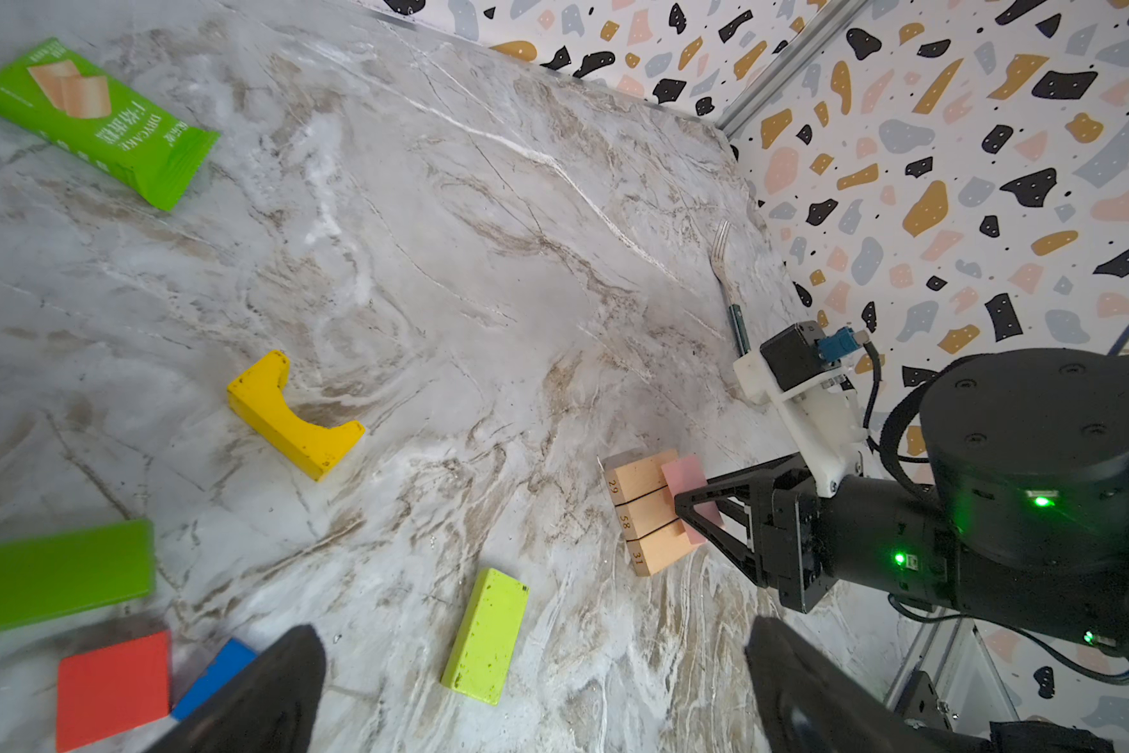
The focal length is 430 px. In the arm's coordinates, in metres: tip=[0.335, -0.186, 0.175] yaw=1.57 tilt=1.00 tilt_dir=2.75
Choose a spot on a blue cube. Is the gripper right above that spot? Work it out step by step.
Blue cube: pixel (210, 676)
Going straight down, the gripper lands at: (369, 633)
Error right in the picture ~ -0.064 m
Error up in the picture ~ -0.013 m
Picture right, in the arm's axes = (cos(yaw), sin(yaw)) = (cos(1.57), sin(1.57)) = (0.001, 1.000)
Picture up, in the arm's axes = (-sin(yaw), cos(yaw)) = (-1.000, 0.001)
Move = error right * picture right + error up * picture up = -0.064 * (0.001, 1.000) + (-0.013) * (-1.000, 0.001) = (0.013, -0.064) m
Target = tip + move = (0.335, -0.186) + (0.013, -0.064) = (0.348, -0.250) m
Distance to move = sqrt(0.013**2 + (-0.064)**2) = 0.065 m
Lined up (within 0.02 m)? 0.065 >= 0.02, so no
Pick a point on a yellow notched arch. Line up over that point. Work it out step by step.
Yellow notched arch: pixel (290, 420)
Going straight down, the gripper lands at: (369, 633)
Error right in the picture ~ -0.056 m
Error up in the picture ~ 0.088 m
Picture right, in the arm's axes = (cos(yaw), sin(yaw)) = (cos(1.57), sin(1.57)) = (0.001, 1.000)
Picture up, in the arm's axes = (-sin(yaw), cos(yaw)) = (-1.000, 0.001)
Move = error right * picture right + error up * picture up = -0.056 * (0.001, 1.000) + 0.088 * (-1.000, 0.001) = (-0.088, -0.056) m
Target = tip + move = (0.335, -0.186) + (-0.088, -0.056) = (0.247, -0.242) m
Distance to move = sqrt((-0.088)**2 + (-0.056)**2) = 0.104 m
Lined up before the move (within 0.02 m)? 0.104 >= 0.02, so no
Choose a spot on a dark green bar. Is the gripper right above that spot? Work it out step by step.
Dark green bar: pixel (38, 578)
Going straight down, the gripper lands at: (369, 633)
Error right in the picture ~ -0.126 m
Error up in the picture ~ 0.020 m
Picture right, in the arm's axes = (cos(yaw), sin(yaw)) = (cos(1.57), sin(1.57)) = (0.001, 1.000)
Picture up, in the arm's axes = (-sin(yaw), cos(yaw)) = (-1.000, 0.001)
Move = error right * picture right + error up * picture up = -0.126 * (0.001, 1.000) + 0.020 * (-1.000, 0.001) = (-0.020, -0.126) m
Target = tip + move = (0.335, -0.186) + (-0.020, -0.126) = (0.315, -0.312) m
Distance to move = sqrt((-0.020)**2 + (-0.126)**2) = 0.128 m
Lined up (within 0.02 m)? 0.128 >= 0.02, so no
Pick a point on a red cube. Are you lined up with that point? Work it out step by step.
Red cube: pixel (111, 689)
Going straight down, the gripper lands at: (369, 633)
Error right in the picture ~ -0.094 m
Error up in the picture ~ -0.015 m
Picture right, in the arm's axes = (cos(yaw), sin(yaw)) = (cos(1.57), sin(1.57)) = (0.001, 1.000)
Picture up, in the arm's axes = (-sin(yaw), cos(yaw)) = (-1.000, 0.001)
Move = error right * picture right + error up * picture up = -0.094 * (0.001, 1.000) + (-0.015) * (-1.000, 0.001) = (0.015, -0.094) m
Target = tip + move = (0.335, -0.186) + (0.015, -0.094) = (0.350, -0.280) m
Distance to move = sqrt(0.015**2 + (-0.094)**2) = 0.095 m
Lined up (within 0.02 m)? 0.095 >= 0.02, so no
